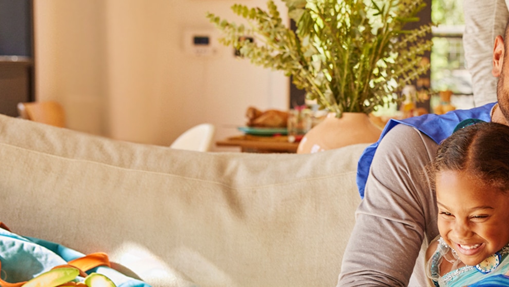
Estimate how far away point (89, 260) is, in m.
1.412
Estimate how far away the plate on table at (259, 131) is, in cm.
319.5
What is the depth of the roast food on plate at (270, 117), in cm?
331.6
